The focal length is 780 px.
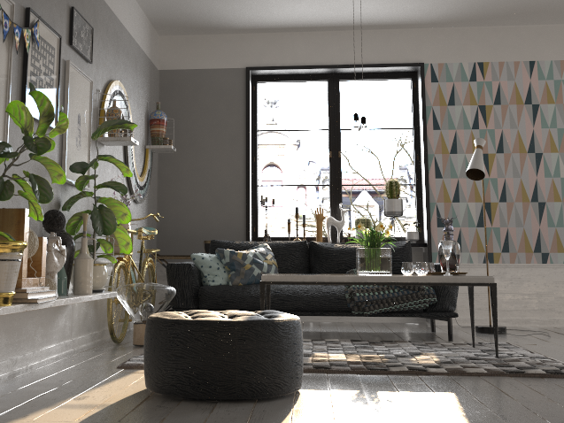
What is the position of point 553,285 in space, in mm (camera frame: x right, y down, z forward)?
(2603, 694, 7897)

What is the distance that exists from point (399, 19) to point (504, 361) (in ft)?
13.4

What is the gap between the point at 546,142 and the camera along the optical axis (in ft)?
26.2

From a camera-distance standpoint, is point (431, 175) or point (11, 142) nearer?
point (11, 142)

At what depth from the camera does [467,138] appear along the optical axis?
26.3 feet

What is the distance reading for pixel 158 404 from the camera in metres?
3.31

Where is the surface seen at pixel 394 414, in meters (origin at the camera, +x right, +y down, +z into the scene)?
(0.43, 0.78, 3.17)

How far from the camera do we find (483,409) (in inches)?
131

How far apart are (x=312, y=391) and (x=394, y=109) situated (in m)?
36.4

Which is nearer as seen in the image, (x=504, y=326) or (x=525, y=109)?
(x=504, y=326)

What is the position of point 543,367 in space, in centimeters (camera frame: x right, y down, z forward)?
(140, 83, 447)

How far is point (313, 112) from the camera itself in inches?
1549

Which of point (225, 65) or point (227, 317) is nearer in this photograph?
point (227, 317)

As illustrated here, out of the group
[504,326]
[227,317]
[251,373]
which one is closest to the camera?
[251,373]

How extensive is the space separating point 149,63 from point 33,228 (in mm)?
3628

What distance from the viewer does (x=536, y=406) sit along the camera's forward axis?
11.2 ft

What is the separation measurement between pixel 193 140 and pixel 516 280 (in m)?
3.49

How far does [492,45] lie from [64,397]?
6128 mm

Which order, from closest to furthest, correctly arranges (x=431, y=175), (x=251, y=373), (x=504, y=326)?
(x=251, y=373) → (x=504, y=326) → (x=431, y=175)

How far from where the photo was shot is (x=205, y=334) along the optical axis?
335 cm

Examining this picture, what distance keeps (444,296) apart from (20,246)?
3818mm

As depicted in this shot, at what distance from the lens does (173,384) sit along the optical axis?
338cm

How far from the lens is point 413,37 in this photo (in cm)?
811
